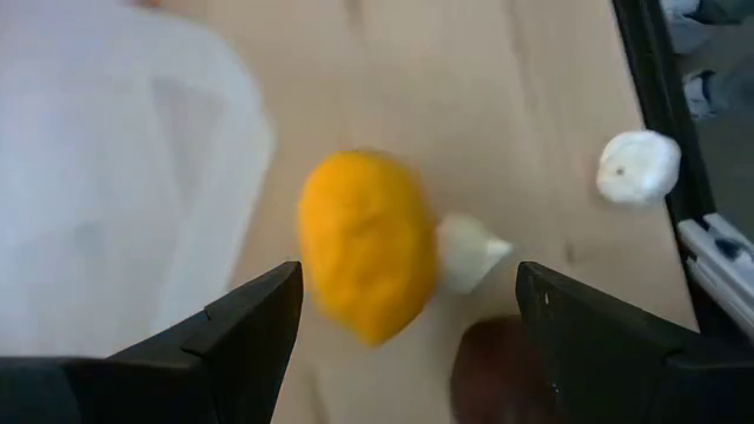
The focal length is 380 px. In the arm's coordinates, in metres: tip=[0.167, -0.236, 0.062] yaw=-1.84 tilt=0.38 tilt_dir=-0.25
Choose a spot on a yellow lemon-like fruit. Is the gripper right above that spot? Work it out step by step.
Yellow lemon-like fruit: pixel (366, 259)
Spot straight below the gripper: (408, 270)
Offset right in the image ≈ -0.016 m
Offset up in the image ≈ 0.004 m
Image right, in the arm's axes = (cos(yaw), sin(yaw)) = (cos(-1.84), sin(-1.84)) = (-0.266, -0.964)
Image up, in the arm's axes = (-sin(yaw), cos(yaw)) = (0.964, -0.266)
Move = offset right × image right + offset up × image up = -0.016 × (-0.266, -0.964) + 0.004 × (0.964, -0.266) = (0.008, 0.014) m
New position = tip + move = (0.167, -0.236) + (0.008, 0.014) = (0.175, -0.222) m
Distance to move = √(0.008² + 0.014²) = 0.016 m
Lined up (within 0.02 m)? 0.016 < 0.02, so yes
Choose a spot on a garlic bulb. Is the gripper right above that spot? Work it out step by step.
Garlic bulb: pixel (637, 167)
Spot straight below the gripper: (408, 270)
Offset right in the image ≈ 0.098 m
Offset up in the image ≈ 0.040 m
Image right, in the arm's axes = (cos(yaw), sin(yaw)) = (cos(-1.84), sin(-1.84)) = (-0.266, -0.964)
Image up, in the arm's axes = (-sin(yaw), cos(yaw)) = (0.964, -0.266)
Move = offset right × image right + offset up × image up = 0.098 × (-0.266, -0.964) + 0.040 × (0.964, -0.266) = (0.012, -0.105) m
New position = tip + move = (0.167, -0.236) + (0.012, -0.105) = (0.179, -0.341) m
Distance to move = √(0.012² + (-0.105)²) = 0.106 m
Lined up (within 0.02 m)? 0.106 ≥ 0.02, so no
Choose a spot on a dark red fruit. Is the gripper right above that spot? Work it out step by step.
Dark red fruit: pixel (507, 371)
Spot straight below the gripper: (408, 270)
Offset right in the image ≈ 0.038 m
Offset up in the image ≈ -0.039 m
Image right, in the arm's axes = (cos(yaw), sin(yaw)) = (cos(-1.84), sin(-1.84)) = (-0.266, -0.964)
Image up, in the arm's axes = (-sin(yaw), cos(yaw)) = (0.964, -0.266)
Move = offset right × image right + offset up × image up = 0.038 × (-0.266, -0.964) + (-0.039) × (0.964, -0.266) = (-0.048, -0.026) m
New position = tip + move = (0.167, -0.236) + (-0.048, -0.026) = (0.119, -0.262) m
Distance to move = √((-0.048)² + (-0.026)²) = 0.055 m
Lined up (within 0.02 m)? 0.055 ≥ 0.02, so no
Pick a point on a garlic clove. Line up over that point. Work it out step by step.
Garlic clove: pixel (473, 250)
Spot straight below the gripper: (408, 270)
Offset right in the image ≈ 0.034 m
Offset up in the image ≈ 0.004 m
Image right, in the arm's axes = (cos(yaw), sin(yaw)) = (cos(-1.84), sin(-1.84)) = (-0.266, -0.964)
Image up, in the arm's axes = (-sin(yaw), cos(yaw)) = (0.964, -0.266)
Move = offset right × image right + offset up × image up = 0.034 × (-0.266, -0.964) + 0.004 × (0.964, -0.266) = (-0.005, -0.034) m
New position = tip + move = (0.167, -0.236) + (-0.005, -0.034) = (0.162, -0.270) m
Distance to move = √((-0.005)² + (-0.034)²) = 0.034 m
Lined up before the move (within 0.02 m)? 0.034 ≥ 0.02, so no
